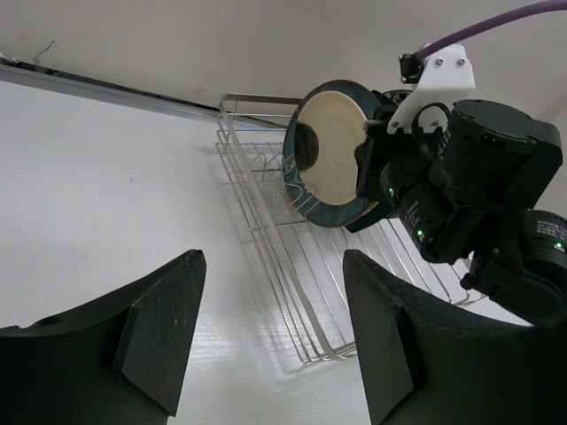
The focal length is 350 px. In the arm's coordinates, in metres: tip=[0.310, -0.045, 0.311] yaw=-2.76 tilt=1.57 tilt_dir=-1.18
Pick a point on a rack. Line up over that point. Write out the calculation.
Rack: pixel (299, 254)
Where the gripper would land: (171, 397)
Error right in the picture ≈ 0.152 m
Error up in the picture ≈ 0.216 m
Picture right, in the arm's axes = (cos(yaw), sin(yaw)) = (cos(-2.76), sin(-2.76)) = (-0.928, -0.372)
Picture up, in the arm's axes = (-sin(yaw), cos(yaw)) = (0.372, -0.928)
Move = error right * picture right + error up * picture up = 0.152 * (-0.928, -0.372) + 0.216 * (0.372, -0.928) = (-0.061, -0.257) m
Target = tip + move = (0.310, -0.045) + (-0.061, -0.257) = (0.249, -0.302) m
Length of the move = sqrt((-0.061)^2 + (-0.257)^2) = 0.264 m
Lined up before moving (within 0.02 m)? 0.264 >= 0.02, so no
